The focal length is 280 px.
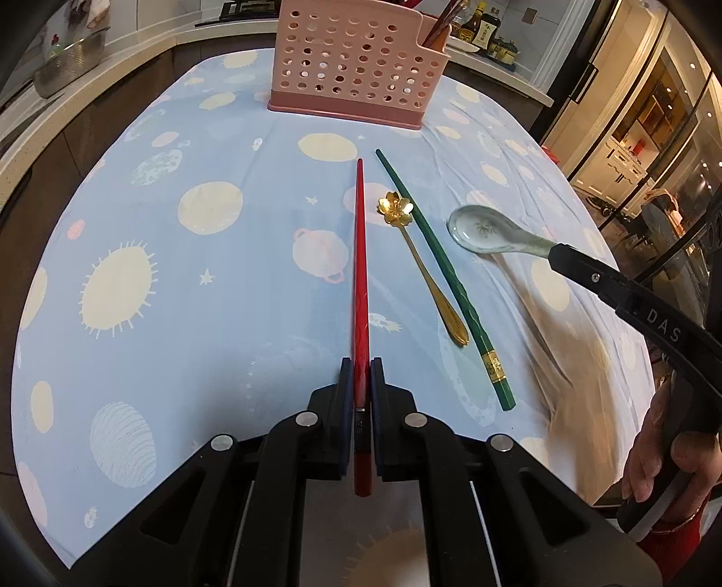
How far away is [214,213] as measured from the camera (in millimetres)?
166

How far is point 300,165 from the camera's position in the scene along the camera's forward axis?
207 millimetres

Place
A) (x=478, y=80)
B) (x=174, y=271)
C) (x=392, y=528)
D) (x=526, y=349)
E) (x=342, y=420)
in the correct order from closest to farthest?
1. (x=342, y=420)
2. (x=392, y=528)
3. (x=174, y=271)
4. (x=526, y=349)
5. (x=478, y=80)

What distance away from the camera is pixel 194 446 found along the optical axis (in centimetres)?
9.9

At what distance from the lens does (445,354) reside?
0.15 meters

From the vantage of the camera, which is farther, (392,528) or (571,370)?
(571,370)

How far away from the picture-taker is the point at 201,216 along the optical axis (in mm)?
162

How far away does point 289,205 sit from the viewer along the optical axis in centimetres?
18.3

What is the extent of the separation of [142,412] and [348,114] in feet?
1.06

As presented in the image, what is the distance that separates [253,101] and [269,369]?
30.5 cm

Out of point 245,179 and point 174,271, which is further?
point 245,179

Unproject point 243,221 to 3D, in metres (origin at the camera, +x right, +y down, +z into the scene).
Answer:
(-0.078, -0.047, 0.167)

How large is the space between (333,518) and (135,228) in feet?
0.71

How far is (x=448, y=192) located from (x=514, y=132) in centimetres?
35.0

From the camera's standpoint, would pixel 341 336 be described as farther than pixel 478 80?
No

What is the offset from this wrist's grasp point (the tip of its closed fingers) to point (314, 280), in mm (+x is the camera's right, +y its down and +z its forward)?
(-27, -42, 28)

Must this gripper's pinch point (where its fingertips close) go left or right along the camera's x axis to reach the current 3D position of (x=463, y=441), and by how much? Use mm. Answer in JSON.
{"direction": "right", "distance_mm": 30}

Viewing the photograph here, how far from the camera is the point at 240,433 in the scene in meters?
0.11

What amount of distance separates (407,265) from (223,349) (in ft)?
0.40

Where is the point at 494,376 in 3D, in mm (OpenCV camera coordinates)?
(81, 51, 151)

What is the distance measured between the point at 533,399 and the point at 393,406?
12.8 centimetres

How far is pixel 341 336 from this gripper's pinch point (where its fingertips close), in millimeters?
22

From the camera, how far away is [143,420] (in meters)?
0.10

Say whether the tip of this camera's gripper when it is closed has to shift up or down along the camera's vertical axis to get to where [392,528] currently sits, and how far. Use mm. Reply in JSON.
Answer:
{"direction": "down", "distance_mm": 80}

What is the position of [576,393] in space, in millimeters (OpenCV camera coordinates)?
(169, 79, 159)

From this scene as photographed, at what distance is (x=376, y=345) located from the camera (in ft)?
0.48

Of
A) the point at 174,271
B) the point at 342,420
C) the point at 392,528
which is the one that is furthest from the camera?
the point at 174,271
